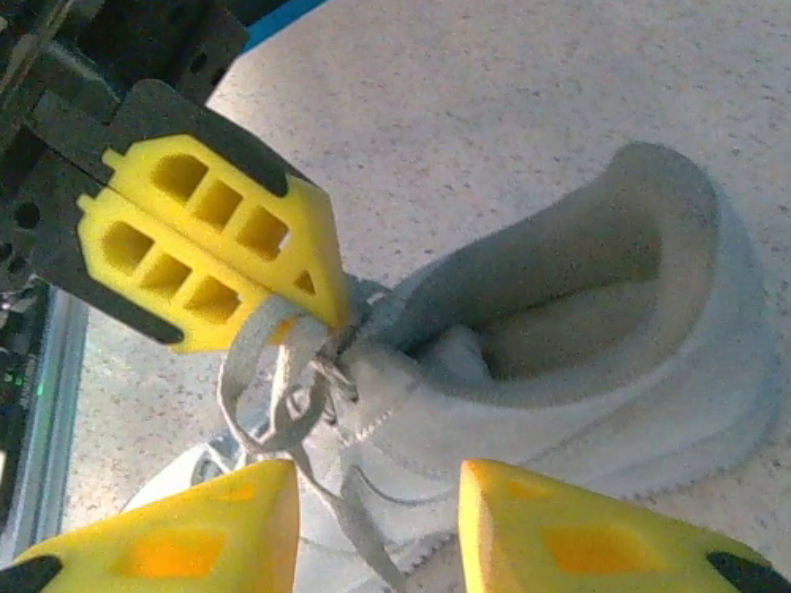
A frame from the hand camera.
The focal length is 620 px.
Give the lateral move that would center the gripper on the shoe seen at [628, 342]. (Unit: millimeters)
65 mm right.

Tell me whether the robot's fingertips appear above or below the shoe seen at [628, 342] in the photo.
Below.

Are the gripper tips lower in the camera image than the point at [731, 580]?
No.

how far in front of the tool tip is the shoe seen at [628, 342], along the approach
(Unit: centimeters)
6 cm.

